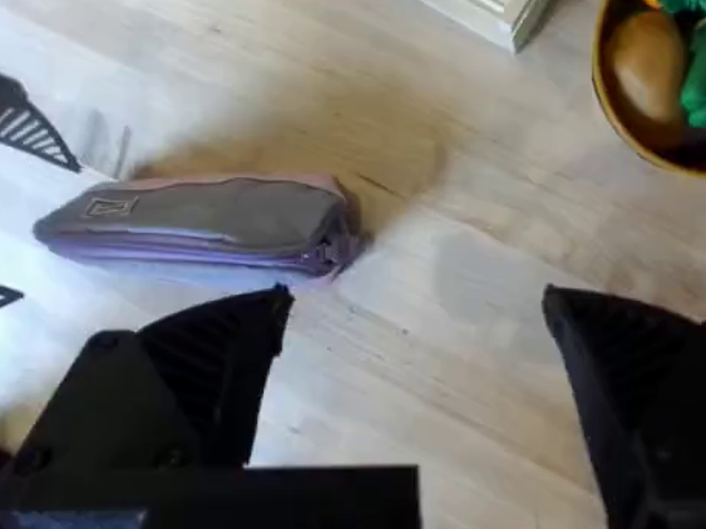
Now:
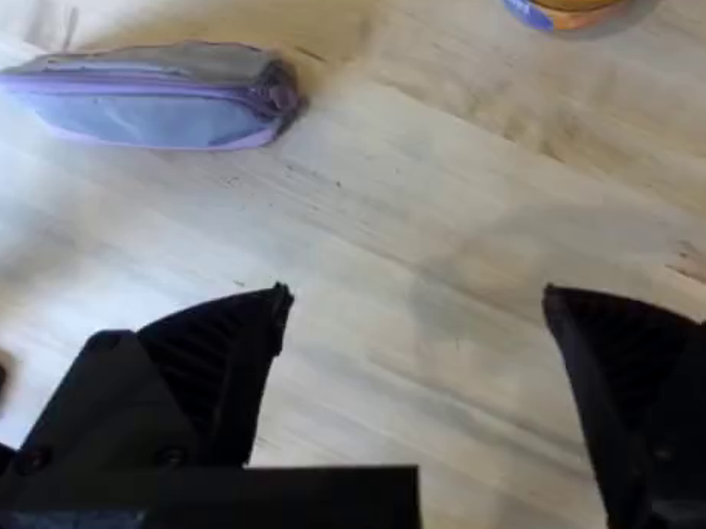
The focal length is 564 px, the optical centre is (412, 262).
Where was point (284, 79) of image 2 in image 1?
[345, 223]
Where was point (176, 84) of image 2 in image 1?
[220, 252]
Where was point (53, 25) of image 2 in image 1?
[106, 145]
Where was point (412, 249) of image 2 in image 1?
[489, 412]
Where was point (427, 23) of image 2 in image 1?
[514, 151]
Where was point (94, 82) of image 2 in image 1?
[135, 245]
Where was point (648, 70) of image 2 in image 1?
out of view
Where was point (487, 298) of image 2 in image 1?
[578, 478]
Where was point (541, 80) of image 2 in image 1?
[656, 224]
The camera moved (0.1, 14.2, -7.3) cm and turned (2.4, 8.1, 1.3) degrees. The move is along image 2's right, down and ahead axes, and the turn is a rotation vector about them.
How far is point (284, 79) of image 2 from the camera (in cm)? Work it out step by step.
Same point in image 1: (345, 223)
Lens distortion: small
Without the rotation = (345, 223) rotated by (-2.4, -8.1, -1.3) degrees = (262, 248)
Disparity in y = 248 − 79 = 169 px
Pixels from centre = 248 − 262 = -14 px
Depth = (focal length × move down − pixels from centre × move ahead) / disparity = (564 × 14.2 − (-14) × (-7.3)) / 169 = (8008.8 − 102.2) / 169 = 7906.6 / 169 = 46.8 cm
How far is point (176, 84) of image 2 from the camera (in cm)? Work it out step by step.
Same point in image 1: (220, 252)
Lens distortion: small
Without the rotation = (220, 252) rotated by (-2.4, -8.1, -1.3) degrees = (126, 281)
Disparity in y = 281 − 84 = 197 px
Pixels from centre = 281 − 262 = 19 px
Depth = (focal length × move down − pixels from centre × move ahead) / disparity = (564 × 14.2 − 19 × (-7.3)) / 197 = (8008.8 − (-138.7)) / 197 = 8147.5 / 197 = 41.4 cm
